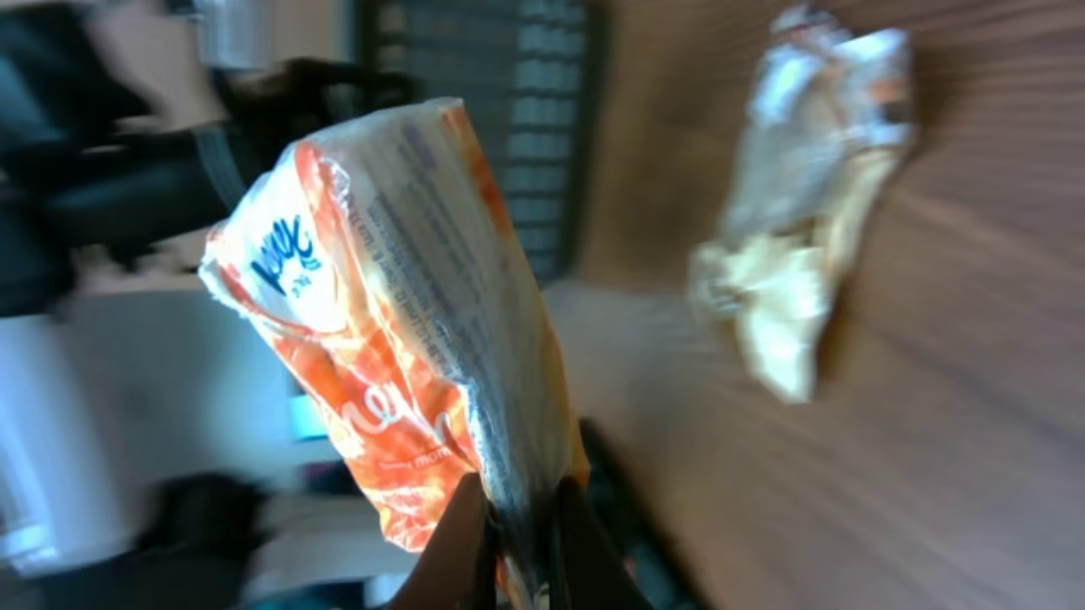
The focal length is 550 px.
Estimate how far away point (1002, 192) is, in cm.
25.4
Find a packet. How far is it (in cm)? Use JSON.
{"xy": [831, 133], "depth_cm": 29.3}
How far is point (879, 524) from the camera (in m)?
0.316
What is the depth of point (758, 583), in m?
0.410
